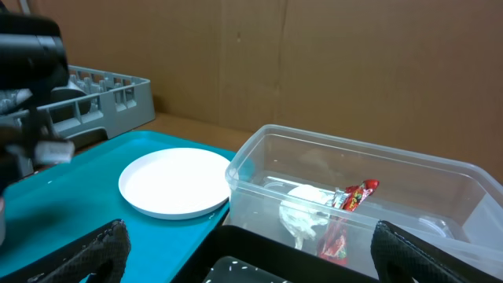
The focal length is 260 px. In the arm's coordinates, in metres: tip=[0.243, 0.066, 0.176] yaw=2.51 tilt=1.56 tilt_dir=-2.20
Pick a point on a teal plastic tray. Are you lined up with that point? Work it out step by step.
Teal plastic tray: pixel (67, 200)
Where the gripper would land if it went straight down: below the picture
Error right in the picture ≈ -0.255 m
Error up in the picture ≈ 0.227 m
Picture right, in the arm's axes = (cos(yaw), sin(yaw)) = (cos(2.51), sin(2.51)) = (-0.807, 0.590)
Picture up, in the arm's axes = (-sin(yaw), cos(yaw)) = (-0.590, -0.807)
Move = error right · picture right + error up · picture up = -0.255 · (-0.807, 0.590) + 0.227 · (-0.590, -0.807) = (0.072, -0.334) m
Target = tip + move = (0.243, 0.066) + (0.072, -0.334) = (0.315, -0.268) m
Length of the move = √(0.072² + (-0.334)²) = 0.342 m
Lined up (within 0.02 m)? 0.342 ≥ 0.02, so no
